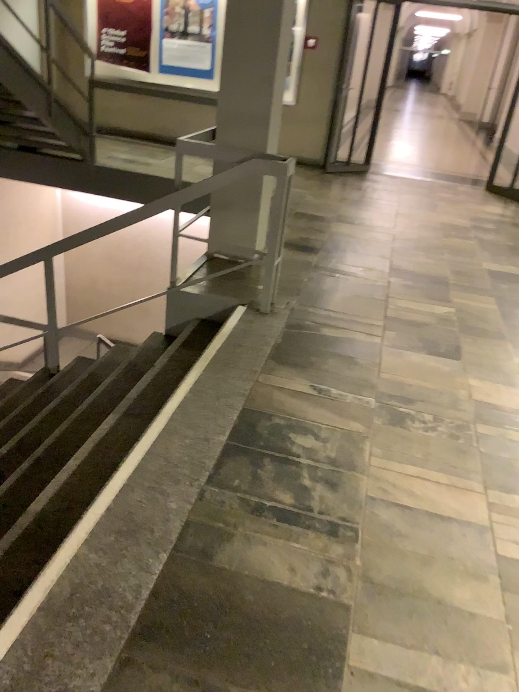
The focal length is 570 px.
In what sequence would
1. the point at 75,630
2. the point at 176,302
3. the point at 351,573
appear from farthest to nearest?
1. the point at 176,302
2. the point at 351,573
3. the point at 75,630

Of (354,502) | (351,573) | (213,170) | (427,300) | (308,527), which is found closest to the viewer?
(351,573)

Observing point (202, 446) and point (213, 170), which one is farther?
point (213, 170)

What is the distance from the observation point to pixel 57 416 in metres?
3.04

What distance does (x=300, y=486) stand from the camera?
7.07 ft

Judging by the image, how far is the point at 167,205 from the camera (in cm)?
348

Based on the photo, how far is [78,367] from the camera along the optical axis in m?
3.89

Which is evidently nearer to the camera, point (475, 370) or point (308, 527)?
point (308, 527)

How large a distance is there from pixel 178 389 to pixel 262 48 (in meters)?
2.38

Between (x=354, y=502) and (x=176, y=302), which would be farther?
(x=176, y=302)

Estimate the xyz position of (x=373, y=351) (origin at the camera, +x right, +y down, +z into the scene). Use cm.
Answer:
(64, 7, 320)

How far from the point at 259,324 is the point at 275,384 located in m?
0.66

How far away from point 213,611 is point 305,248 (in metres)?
3.51

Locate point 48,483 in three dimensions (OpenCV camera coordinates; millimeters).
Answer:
(-844, 585, 2299)

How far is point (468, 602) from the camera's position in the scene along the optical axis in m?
1.76

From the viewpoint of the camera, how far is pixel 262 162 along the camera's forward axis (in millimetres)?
3295

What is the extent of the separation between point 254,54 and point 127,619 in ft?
11.1

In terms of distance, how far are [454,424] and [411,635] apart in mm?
1204

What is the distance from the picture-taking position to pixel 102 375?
3.51 meters

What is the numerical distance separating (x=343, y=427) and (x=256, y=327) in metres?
1.00

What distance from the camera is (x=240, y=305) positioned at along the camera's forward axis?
3.56 metres

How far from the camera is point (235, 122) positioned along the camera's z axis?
3.87 m

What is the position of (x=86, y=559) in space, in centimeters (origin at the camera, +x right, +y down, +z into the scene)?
(-52, 67, 173)
